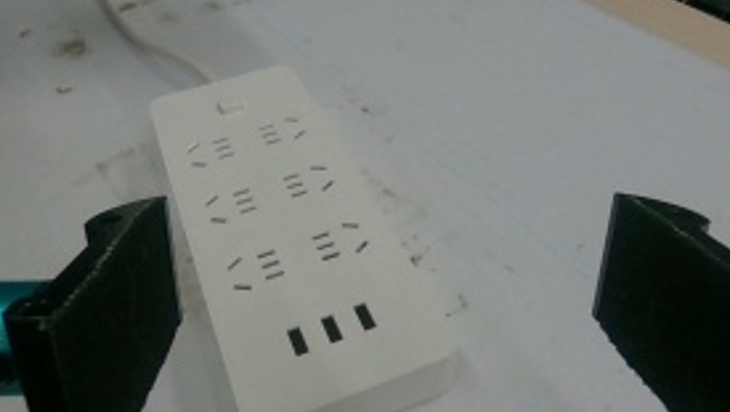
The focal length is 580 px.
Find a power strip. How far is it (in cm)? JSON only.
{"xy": [335, 338], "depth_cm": 22.1}
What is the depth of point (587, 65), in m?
0.377
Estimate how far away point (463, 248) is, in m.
0.284
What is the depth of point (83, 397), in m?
0.078
